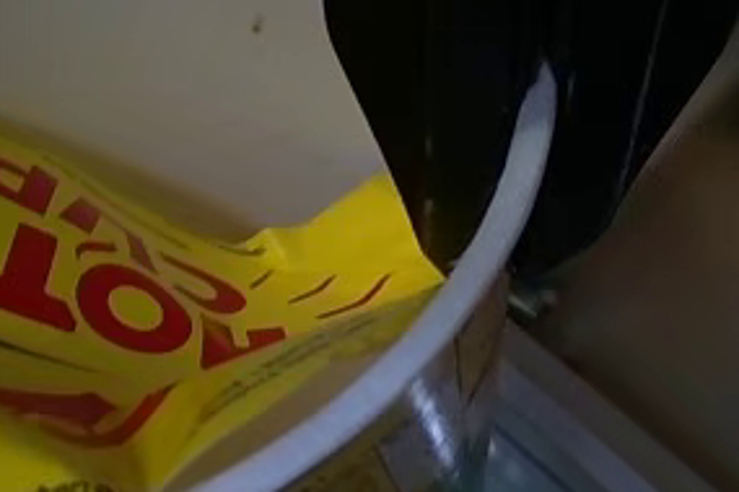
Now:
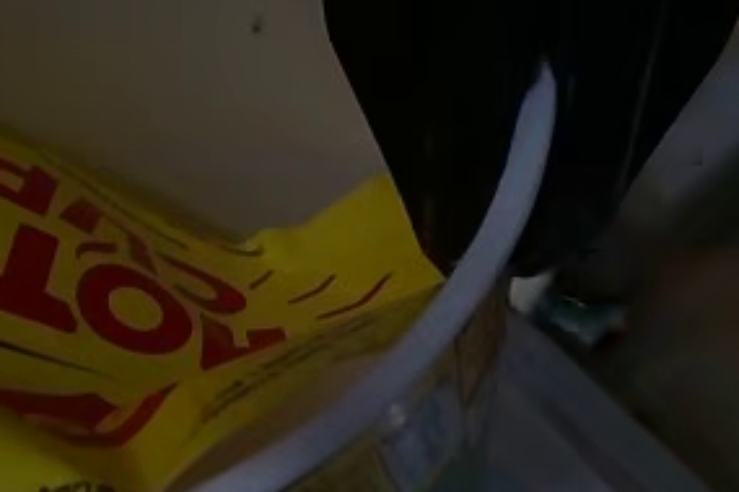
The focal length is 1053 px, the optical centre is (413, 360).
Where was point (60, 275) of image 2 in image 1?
on the gripper
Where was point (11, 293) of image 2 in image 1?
on the gripper
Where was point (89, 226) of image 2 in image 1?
on the gripper
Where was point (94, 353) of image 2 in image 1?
on the gripper
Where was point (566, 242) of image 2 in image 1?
on the gripper
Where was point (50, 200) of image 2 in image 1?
on the gripper
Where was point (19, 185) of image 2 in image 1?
on the gripper
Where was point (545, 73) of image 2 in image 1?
on the gripper
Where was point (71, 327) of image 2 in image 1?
on the gripper
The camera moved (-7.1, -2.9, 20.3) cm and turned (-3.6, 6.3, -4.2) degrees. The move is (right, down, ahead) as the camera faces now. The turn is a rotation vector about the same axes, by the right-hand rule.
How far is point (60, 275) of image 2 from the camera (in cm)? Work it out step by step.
In image 1: it moves with the camera, so can't triangulate
Estimated depth ~ 11.1 cm
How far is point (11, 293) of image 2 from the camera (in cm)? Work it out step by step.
In image 1: it moves with the camera, so can't triangulate
Estimated depth ~ 10.5 cm
